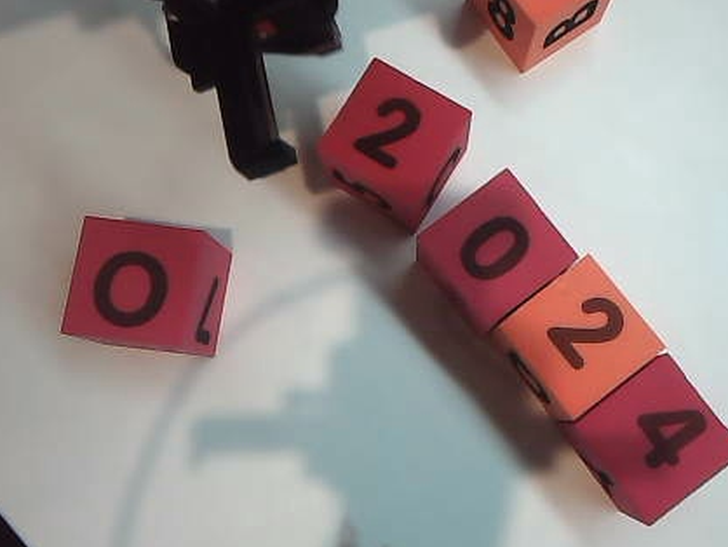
Between the spot at <573, 253> and the spot at <131, 391>, the greater distance from the camera belongs to the spot at <131, 391>.
The spot at <573, 253> and the spot at <98, 542> are 0.248 m apart.
The distance between the camera and the spot at <98, 542> comes out to 0.372 m.
From where the picture was taken, the spot at <185, 411> is about 0.380 m away.
The distance between the camera and the spot at <37, 288> comes out to 0.395 m.
The spot at <216, 392> has a depth from the camera of 0.380 m.
The range from the camera to the spot at <653, 310> is 0.373 m.
